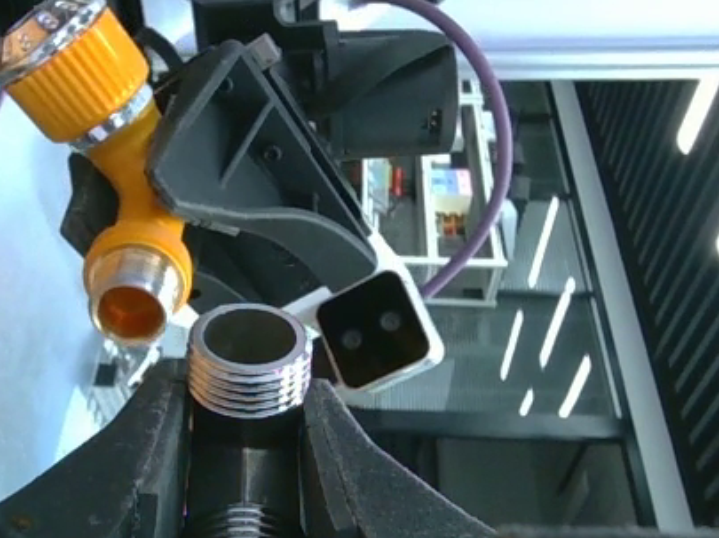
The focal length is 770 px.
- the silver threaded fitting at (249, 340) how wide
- 19 mm
